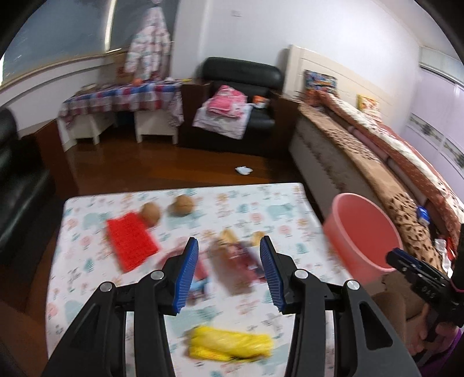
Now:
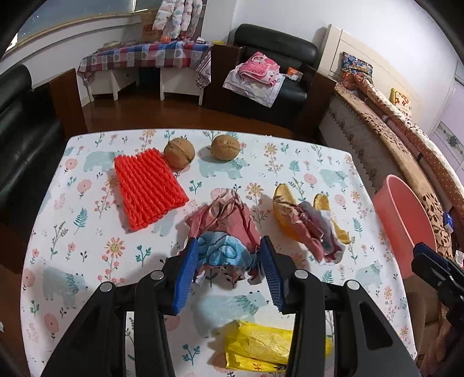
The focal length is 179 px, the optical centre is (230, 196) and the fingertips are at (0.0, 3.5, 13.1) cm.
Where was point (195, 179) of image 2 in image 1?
[164, 232]
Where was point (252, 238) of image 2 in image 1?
[202, 271]
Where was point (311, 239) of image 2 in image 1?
[246, 268]
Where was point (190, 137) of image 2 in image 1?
[158, 199]
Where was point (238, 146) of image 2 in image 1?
[193, 202]
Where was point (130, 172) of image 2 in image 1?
[118, 230]
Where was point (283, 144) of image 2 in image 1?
[234, 191]
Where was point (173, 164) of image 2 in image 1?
[147, 223]
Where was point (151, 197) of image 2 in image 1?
[136, 247]
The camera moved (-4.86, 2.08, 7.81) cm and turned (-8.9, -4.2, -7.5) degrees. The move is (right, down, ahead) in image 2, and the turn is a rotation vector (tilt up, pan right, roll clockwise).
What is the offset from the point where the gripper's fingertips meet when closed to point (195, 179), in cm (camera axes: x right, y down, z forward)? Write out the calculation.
Same point in image 1: (164, 232)
Lens distortion: too large to triangulate
Depth: about 20.4 cm
Right of the camera = (x - centre x) * depth / focal length = (195 - 230) * 20.4 / 179 = -4.0 cm
Down from the camera = (y - centre y) * depth / focal length = (179 - 196) * 20.4 / 179 = -1.9 cm
From the fingertips = (right, down, depth) - fingertips = (-4.0, -1.9, 20.4) - (0.0, 3.5, 13.1) = (-4.0, -5.4, 7.3) cm
Would the fingertips close on that exact spot? no
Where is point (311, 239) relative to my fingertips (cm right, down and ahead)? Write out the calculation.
Same point in image 1: (246, 268)
Lens distortion: too large to triangulate
Depth: about 14.5 cm
Right of the camera: about 7.2 cm
Down from the camera: about 3.8 cm
From the fingertips = (right, down, depth) - fingertips = (7.2, 3.8, 14.5) - (0.0, 3.5, 13.1) = (7.2, 0.3, 1.4) cm
Would the fingertips close on that exact spot? no
